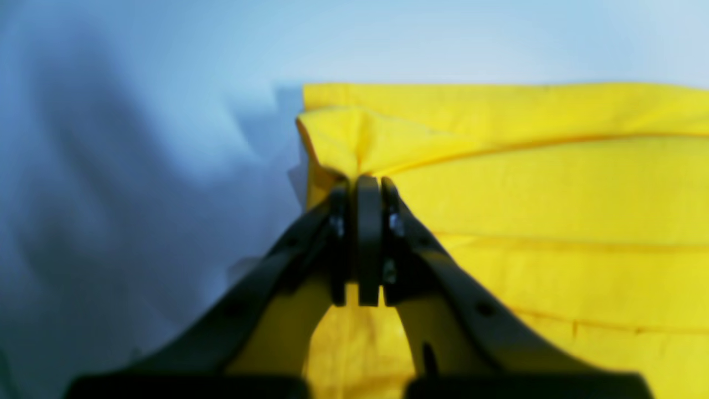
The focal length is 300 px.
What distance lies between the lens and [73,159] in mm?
189

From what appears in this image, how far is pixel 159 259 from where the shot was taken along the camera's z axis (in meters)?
0.18

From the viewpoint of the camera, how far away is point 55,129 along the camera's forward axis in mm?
191

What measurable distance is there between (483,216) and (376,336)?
0.08 m

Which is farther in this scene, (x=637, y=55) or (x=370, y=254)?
(x=637, y=55)

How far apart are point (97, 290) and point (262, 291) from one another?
18.7cm

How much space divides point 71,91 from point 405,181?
0.22 m

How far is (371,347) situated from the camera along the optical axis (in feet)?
0.47

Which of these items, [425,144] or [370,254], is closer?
[370,254]

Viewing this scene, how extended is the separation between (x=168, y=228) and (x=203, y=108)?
74 millimetres

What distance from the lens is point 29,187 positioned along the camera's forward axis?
19.2 centimetres

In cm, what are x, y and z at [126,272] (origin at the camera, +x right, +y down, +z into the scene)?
(-14.3, 4.3, 18.2)

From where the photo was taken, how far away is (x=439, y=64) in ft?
0.52

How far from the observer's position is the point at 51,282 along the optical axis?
0.618 ft

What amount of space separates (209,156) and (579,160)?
195mm

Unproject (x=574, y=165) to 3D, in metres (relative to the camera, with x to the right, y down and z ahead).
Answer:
(0.100, -0.017, 0.140)

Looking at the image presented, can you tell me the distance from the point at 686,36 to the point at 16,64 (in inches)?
15.51

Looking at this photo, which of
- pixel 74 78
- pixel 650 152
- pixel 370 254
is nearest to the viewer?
pixel 370 254

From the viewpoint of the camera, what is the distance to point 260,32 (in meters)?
0.17

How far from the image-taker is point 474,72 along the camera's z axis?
0.16 metres

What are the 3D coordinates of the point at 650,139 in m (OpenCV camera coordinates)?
(0.134, -0.029, 0.137)

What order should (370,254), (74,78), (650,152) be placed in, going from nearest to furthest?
(370,254), (650,152), (74,78)
